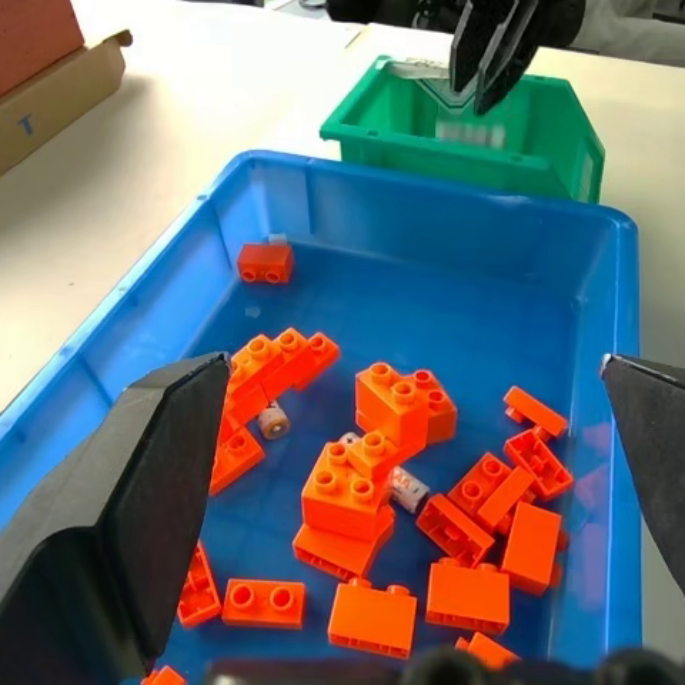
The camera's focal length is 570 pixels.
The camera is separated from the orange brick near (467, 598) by eight inches.
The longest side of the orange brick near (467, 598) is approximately one inch.
